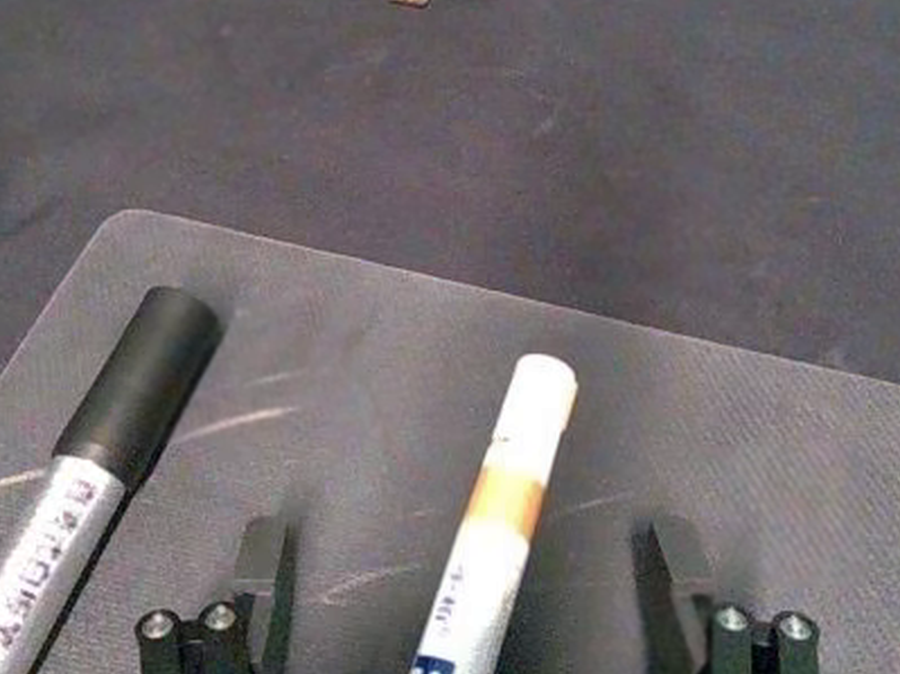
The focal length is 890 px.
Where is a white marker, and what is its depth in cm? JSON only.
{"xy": [456, 663], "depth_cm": 16.2}
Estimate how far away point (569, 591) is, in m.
0.185
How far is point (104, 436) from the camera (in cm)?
19.1
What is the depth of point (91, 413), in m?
0.193
